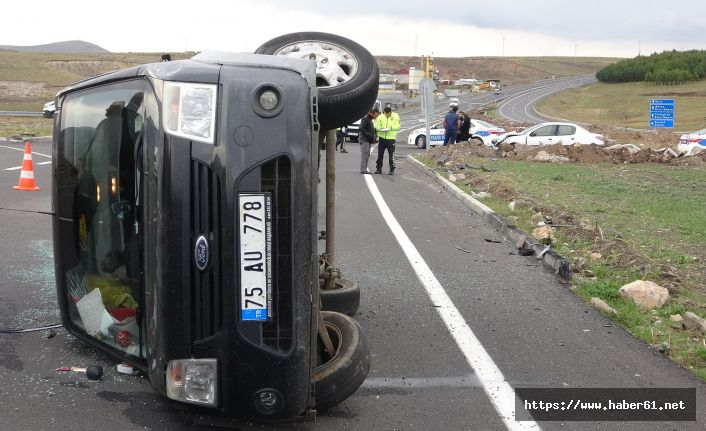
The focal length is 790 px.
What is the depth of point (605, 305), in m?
7.164
